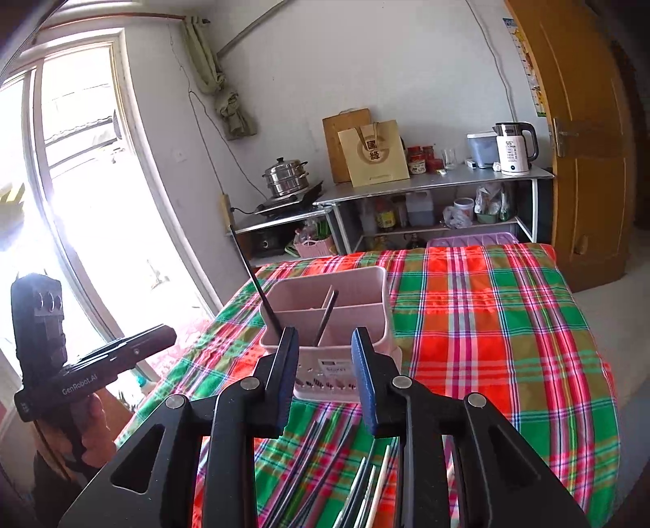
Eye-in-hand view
farther object (pixel column 388, row 98 | pixel column 295, row 450): Pixel column 388, row 98.
relative depth pixel column 153, row 262 wrt pixel column 367, row 111: 201.5 cm.
distance camera to pixel column 412, row 97: 112.0 cm.
pixel column 187, row 265 depth estimate: 134.9 cm.
